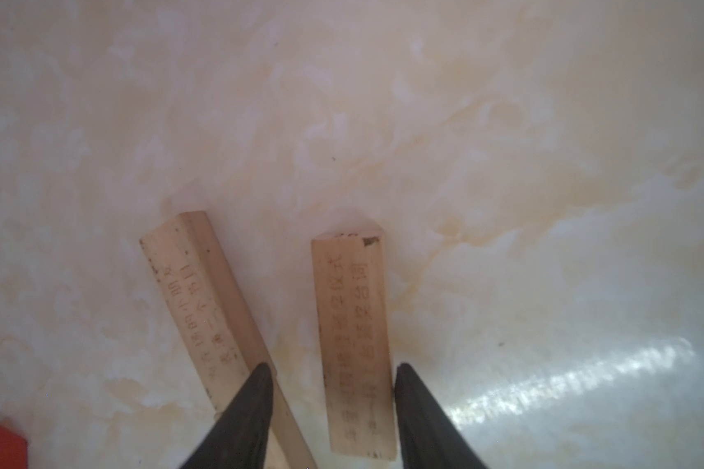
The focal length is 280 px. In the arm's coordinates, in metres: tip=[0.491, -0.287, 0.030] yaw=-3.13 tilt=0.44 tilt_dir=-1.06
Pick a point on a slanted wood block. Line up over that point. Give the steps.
Slanted wood block: at (353, 347)
Going straight down, the gripper lands at: (334, 376)
Offset right in the image ≈ 0.007 m
Offset up in the image ≈ 0.013 m
Image right, in the arm's axes = (cos(yaw), sin(yaw)) = (cos(-3.13), sin(-3.13)) = (-1.000, -0.012)
Image up, in the arm's axes = (-sin(yaw), cos(yaw)) = (0.012, -1.000)
Move = offset right × image right + offset up × image up = 0.007 × (-1.000, -0.012) + 0.013 × (0.012, -1.000) = (-0.007, -0.013) m
Goal = tip + move = (0.491, -0.287) + (-0.007, -0.013) = (0.484, -0.300) m
Length of the move = √((-0.007)² + (-0.013)²) = 0.015 m
Lined up to begin with (within 0.02 m)? 0.015 < 0.02, so yes
